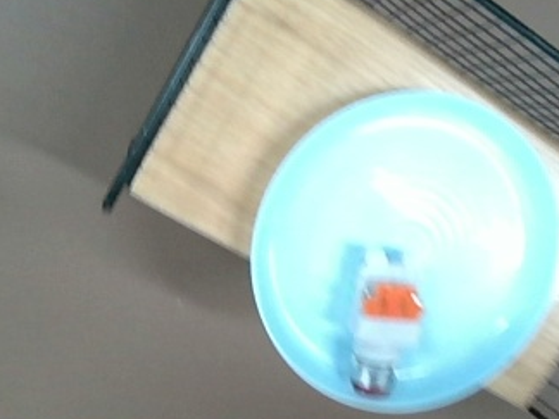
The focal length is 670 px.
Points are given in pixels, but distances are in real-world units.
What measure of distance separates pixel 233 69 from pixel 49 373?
1.017 ft

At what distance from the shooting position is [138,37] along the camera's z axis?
1.675ft

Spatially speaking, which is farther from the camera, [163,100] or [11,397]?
[11,397]

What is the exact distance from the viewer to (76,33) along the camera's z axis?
504 mm

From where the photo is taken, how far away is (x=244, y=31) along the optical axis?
36.7 centimetres

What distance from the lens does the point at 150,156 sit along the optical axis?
1.207 feet

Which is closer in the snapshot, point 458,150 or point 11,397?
point 458,150

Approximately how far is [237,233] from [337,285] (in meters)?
0.066

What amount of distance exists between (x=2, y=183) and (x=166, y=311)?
6.15 inches

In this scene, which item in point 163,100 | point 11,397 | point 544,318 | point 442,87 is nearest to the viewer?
point 163,100

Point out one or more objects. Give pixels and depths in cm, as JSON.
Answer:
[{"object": "button", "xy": [387, 323], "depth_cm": 36.8}, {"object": "plate", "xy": [454, 193], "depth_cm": 39.2}]

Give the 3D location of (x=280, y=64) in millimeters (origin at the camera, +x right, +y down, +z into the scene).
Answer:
(1, -77, 372)

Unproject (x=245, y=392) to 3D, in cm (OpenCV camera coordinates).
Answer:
(-2.9, 15.7, 56.1)

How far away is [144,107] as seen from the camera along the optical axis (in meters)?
0.518

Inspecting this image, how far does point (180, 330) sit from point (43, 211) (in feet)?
0.461

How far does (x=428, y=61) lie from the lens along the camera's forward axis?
38.4 cm

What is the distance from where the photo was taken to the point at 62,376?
1.759 ft

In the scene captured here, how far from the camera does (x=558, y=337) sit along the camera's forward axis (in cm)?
42.3
